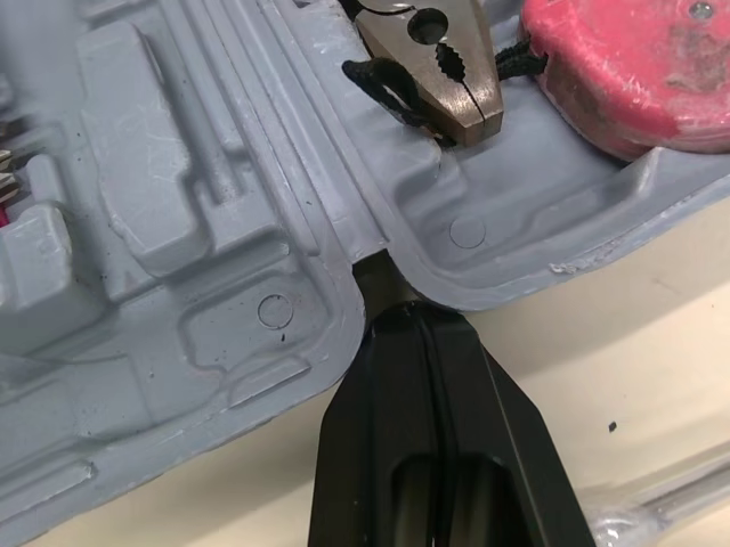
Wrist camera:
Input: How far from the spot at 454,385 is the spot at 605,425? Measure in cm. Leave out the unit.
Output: 5.0
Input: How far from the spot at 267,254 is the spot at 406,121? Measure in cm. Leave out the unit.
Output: 4.2
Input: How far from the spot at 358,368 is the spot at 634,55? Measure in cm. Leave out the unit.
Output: 8.7
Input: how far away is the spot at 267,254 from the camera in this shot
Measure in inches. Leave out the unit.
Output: 3.9
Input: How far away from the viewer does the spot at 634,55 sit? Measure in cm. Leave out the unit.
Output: 9.3
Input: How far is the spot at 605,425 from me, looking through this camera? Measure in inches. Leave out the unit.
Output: 3.7
